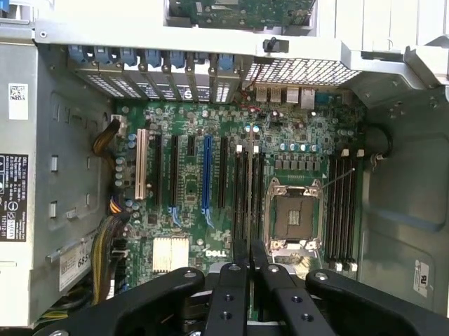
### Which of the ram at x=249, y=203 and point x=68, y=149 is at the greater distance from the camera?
The ram at x=249, y=203 is deeper.

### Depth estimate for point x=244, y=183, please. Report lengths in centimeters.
I'd estimate 35.7 centimeters.

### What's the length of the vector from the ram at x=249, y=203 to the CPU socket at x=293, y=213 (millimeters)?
That's roughly 61 millimeters.

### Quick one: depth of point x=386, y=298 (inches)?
Close to 3.4 inches.

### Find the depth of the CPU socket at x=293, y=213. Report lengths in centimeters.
Maybe 36.4 centimeters.

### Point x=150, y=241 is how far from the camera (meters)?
It's 0.353 meters away.

